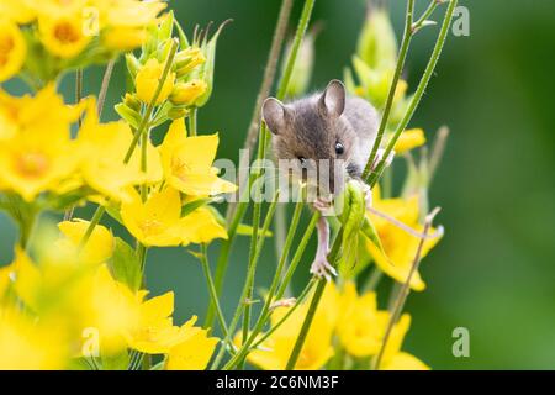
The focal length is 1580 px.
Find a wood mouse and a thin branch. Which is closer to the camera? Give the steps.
Wood mouse: at (326, 142), depth: about 57.1 cm
Thin branch: at (405, 289), depth: about 47.5 cm
Comparison: 47.5 < 57.1
Closer: thin branch
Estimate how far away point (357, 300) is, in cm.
51.4
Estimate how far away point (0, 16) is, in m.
0.38
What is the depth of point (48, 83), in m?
0.38
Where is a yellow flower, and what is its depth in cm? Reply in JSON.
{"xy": [168, 221], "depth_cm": 43.5}
